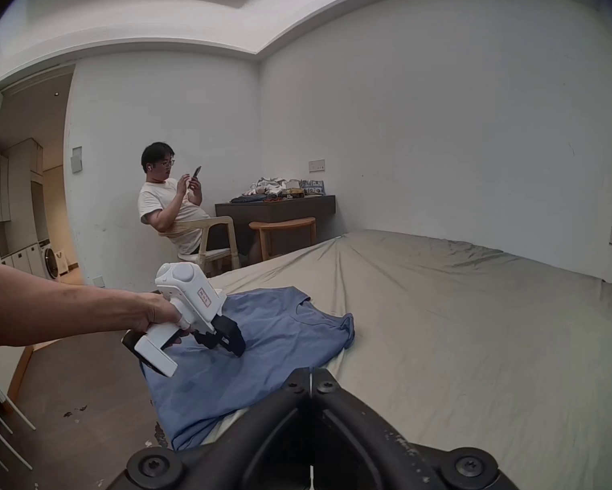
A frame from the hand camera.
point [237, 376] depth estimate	35 centimeters.
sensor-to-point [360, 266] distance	90 centimeters.
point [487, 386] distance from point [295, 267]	78 centimeters.
